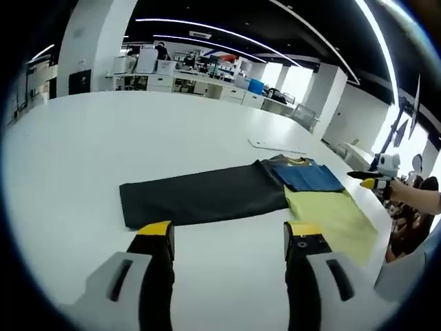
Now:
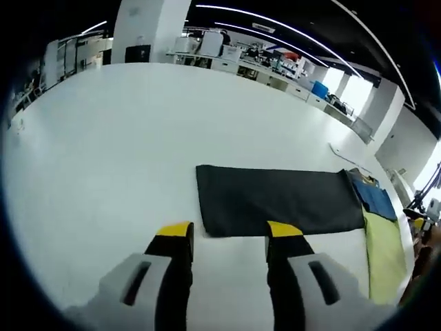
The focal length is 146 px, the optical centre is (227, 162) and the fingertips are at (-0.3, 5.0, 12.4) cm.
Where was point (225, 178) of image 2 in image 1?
[144, 191]
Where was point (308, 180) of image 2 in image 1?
[216, 177]
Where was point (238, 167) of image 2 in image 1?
[154, 179]
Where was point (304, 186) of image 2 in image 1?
[211, 183]
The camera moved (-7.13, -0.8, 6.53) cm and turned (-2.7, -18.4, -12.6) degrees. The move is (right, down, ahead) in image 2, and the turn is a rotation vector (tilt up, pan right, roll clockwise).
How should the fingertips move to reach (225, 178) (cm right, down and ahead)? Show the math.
In image 1: (144, 191)
Lens distortion: too large to triangulate
Depth by eye: about 18.1 cm
Right of the camera = (x - centre x) * depth / focal length = (225 - 227) * 18.1 / 146 = -0.2 cm
Down from the camera = (y - centre y) * depth / focal length = (178 - 162) * 18.1 / 146 = 2.0 cm
From the fingertips = (right, down, depth) - fingertips = (-0.2, 2.0, 18.1) - (-0.3, 5.0, 12.4) = (0.1, -3.0, 5.7) cm
Between the fingers? no
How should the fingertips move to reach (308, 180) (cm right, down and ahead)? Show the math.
In image 1: (216, 177)
Lens distortion: too large to triangulate
Depth by eye: about 21.9 cm
Right of the camera: about 13.8 cm
Down from the camera: about 3.0 cm
From the fingertips = (right, down, depth) - fingertips = (13.8, 3.0, 21.9) - (-0.3, 5.0, 12.4) = (14.1, -2.0, 9.5) cm
Between the fingers? no
